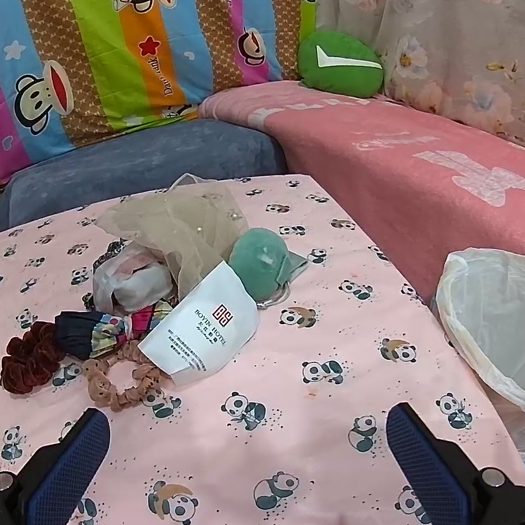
Pulling the white plastic wrapper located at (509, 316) toward the side edge of the photo it's closest to: right or left?
Answer: right
Name the side of the white plastic wrapper where the white packet located at (211, 324) isn't, left or right.
Answer: right
